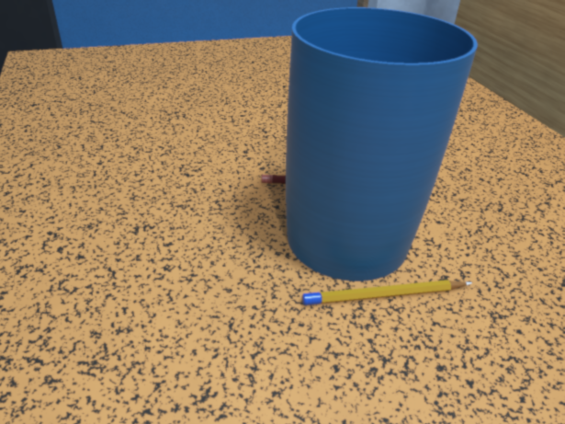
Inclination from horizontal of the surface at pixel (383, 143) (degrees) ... 89 deg
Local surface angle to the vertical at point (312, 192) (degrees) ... 2 deg
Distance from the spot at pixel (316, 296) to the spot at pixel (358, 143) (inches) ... 5 in
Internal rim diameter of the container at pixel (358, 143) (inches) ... 5 in
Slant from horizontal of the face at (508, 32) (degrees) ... 90 deg
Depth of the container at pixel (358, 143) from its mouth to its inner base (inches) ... 7 in
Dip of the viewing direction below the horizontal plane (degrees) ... 37 deg
